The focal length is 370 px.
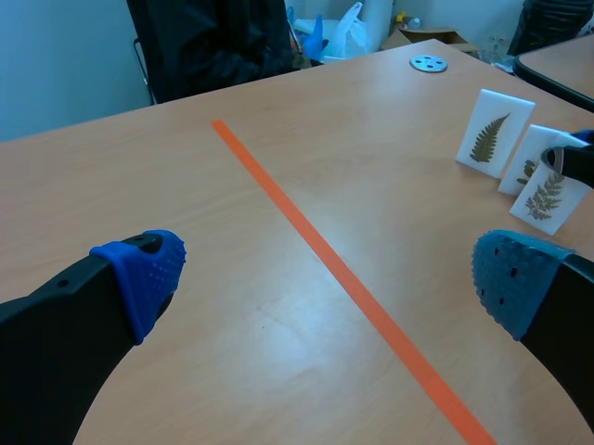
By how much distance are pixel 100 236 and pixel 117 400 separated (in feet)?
0.618

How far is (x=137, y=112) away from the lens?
1.891ft

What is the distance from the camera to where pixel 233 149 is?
0.518 meters

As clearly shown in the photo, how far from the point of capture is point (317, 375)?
1.028ft

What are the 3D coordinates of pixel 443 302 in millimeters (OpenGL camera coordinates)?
(143, -73, -364)

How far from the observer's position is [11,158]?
494 mm

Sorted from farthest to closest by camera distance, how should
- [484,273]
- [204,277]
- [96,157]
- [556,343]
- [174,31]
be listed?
[174,31], [96,157], [204,277], [484,273], [556,343]

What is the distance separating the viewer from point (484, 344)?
0.336 meters

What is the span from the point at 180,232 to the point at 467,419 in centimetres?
33.3

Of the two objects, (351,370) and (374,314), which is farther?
(374,314)

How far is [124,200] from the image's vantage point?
0.446m

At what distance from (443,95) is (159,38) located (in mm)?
605

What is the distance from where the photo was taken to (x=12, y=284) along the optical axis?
1.198 ft

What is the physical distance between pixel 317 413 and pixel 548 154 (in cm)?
36.2

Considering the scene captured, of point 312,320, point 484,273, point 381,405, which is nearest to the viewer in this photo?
point 484,273

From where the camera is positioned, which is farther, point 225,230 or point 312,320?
point 225,230

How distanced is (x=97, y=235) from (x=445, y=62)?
0.704 meters

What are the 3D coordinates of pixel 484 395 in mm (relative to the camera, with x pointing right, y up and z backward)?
(156, -140, -305)

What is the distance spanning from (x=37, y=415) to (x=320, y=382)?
27.0 centimetres

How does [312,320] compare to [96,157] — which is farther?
[96,157]

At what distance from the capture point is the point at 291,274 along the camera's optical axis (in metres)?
0.381

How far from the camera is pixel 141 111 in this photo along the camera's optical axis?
0.579m

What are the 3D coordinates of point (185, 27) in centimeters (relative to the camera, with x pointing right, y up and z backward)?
(-24.5, 43.2, -77.0)
